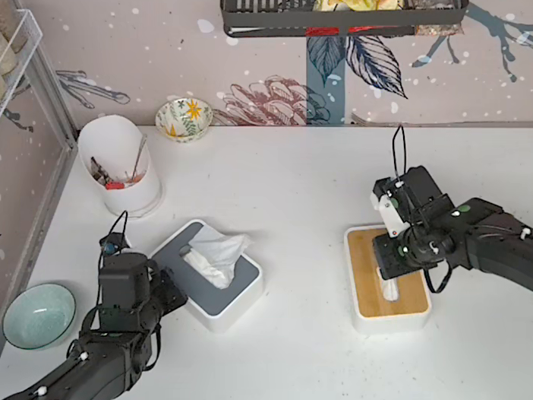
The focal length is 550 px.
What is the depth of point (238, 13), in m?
0.939
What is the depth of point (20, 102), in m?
1.093
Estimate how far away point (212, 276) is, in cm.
94.1
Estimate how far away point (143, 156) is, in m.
1.016
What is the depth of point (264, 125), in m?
1.261
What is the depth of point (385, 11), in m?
0.891
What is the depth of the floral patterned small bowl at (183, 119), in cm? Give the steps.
Edge pixels: (155, 119), (211, 119)
True size ≈ 12.1 cm
Apparent size = 211 - 155 = 56 px
Distance from the camera = focal length · true size / apparent size = 550 · 12.1 / 56 = 118.8 cm
